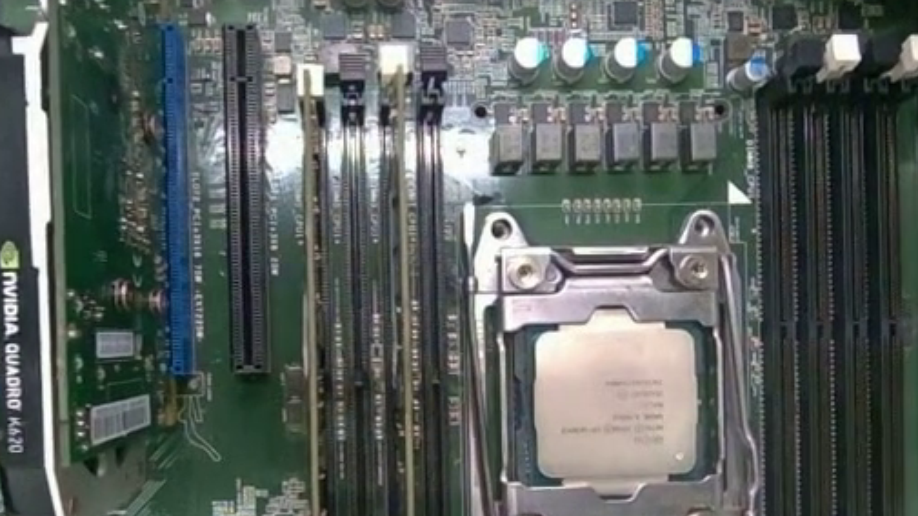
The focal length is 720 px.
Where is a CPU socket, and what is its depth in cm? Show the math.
Position in the image: (609, 396)
Opposite edges: (469, 401), (746, 401)
Apparent size = 746 - 469 = 277 px
Actual size ≈ 7.5 cm
Distance = focal length · actual size / apparent size = 720 · 7.5 / 277 = 19.5 cm
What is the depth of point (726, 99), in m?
0.197
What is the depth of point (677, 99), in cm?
19.6
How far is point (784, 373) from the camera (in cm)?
19.6
